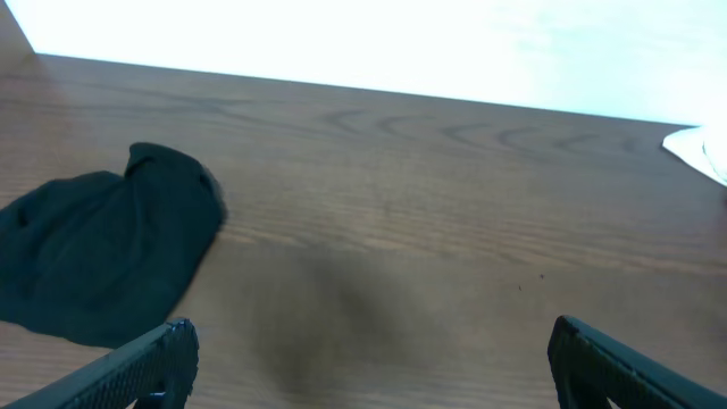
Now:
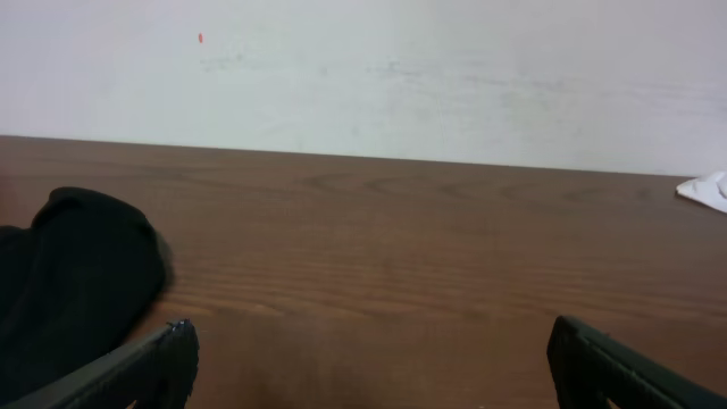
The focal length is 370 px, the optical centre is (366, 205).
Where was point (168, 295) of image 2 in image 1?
[225, 227]
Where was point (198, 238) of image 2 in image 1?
[240, 176]
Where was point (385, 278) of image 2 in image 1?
[384, 220]
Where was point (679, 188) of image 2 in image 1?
[665, 140]
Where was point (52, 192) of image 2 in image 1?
[131, 146]
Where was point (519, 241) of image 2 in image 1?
[500, 191]
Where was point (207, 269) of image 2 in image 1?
[250, 206]
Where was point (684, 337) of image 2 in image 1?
[599, 282]
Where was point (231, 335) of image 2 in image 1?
[272, 260]
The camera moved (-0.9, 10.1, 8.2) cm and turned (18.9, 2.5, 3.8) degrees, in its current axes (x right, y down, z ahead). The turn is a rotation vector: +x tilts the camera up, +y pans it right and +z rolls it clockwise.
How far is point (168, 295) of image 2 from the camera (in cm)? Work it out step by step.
In image 1: (225, 227)
Lens distortion: small
With the camera's turn undone = (225, 227) rotated by (-18.9, -2.5, -3.8) degrees = (199, 370)
Parallax in y = 370 - 295 = 75 px
Pixels from centre = 370 - 205 = 165 px
Depth = (focal length * move down - pixels from centre * move ahead) / parallax = (370 * 10.1 - 165 * 8.2) / 75 = (3737 - 1353) / 75 = 2384 / 75 = 31.8 cm
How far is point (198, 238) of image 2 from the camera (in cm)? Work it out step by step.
In image 1: (240, 176)
Lens distortion: small
With the camera's turn undone = (240, 176) rotated by (-18.9, -2.5, -3.8) degrees = (219, 310)
Parallax in y = 310 - 238 = 72 px
Pixels from centre = 310 - 205 = 105 px
Depth = (focal length * move down - pixels from centre * move ahead) / parallax = (370 * 10.1 - 105 * 8.2) / 72 = (3737 - 861) / 72 = 2876 / 72 = 39.9 cm
